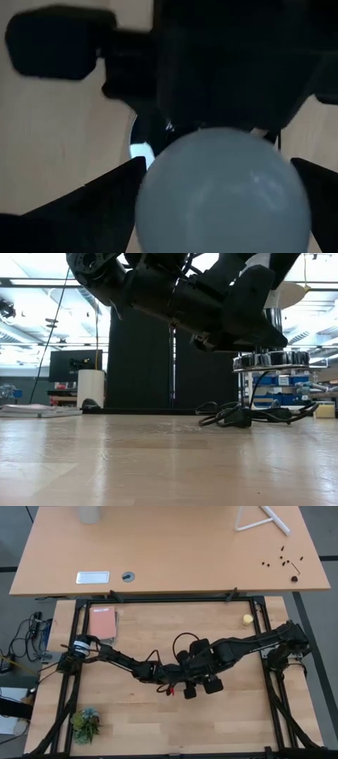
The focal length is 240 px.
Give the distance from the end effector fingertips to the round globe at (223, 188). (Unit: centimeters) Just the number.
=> 3.4
